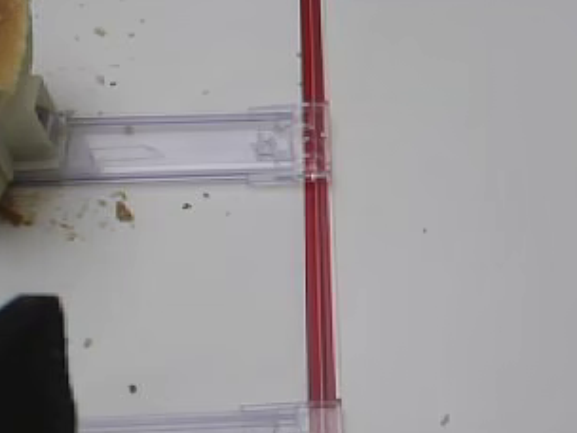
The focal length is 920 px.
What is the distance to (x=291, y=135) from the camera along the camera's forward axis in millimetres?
411

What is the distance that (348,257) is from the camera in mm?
380

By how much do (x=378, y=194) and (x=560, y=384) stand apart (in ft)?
0.346

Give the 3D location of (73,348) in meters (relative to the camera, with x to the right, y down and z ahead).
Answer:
(-0.081, 0.049, 0.365)

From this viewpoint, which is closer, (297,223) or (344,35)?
(297,223)

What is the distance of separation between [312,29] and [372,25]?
0.030m

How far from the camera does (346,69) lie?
1.410ft

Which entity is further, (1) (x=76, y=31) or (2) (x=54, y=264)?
(1) (x=76, y=31)

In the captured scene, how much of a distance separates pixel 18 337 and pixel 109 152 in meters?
0.310

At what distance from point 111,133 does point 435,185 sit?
0.145 metres

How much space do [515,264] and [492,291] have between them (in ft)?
0.051

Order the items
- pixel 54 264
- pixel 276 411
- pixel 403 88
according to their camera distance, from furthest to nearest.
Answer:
pixel 403 88 → pixel 54 264 → pixel 276 411

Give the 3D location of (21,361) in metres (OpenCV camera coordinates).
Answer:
(-0.029, 0.016, 0.107)

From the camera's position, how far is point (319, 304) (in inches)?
14.56

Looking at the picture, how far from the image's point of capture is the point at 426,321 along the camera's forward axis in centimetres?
36.5

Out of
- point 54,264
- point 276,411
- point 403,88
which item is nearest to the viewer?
point 276,411

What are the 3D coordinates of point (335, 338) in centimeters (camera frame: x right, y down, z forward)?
(1.8, 4.7, 36.3)

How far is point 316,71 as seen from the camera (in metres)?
0.429

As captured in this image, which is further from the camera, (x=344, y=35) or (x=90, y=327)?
(x=344, y=35)

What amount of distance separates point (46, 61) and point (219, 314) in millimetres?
156

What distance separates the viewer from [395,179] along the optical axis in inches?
15.67

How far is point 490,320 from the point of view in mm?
364

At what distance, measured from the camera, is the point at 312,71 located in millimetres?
429
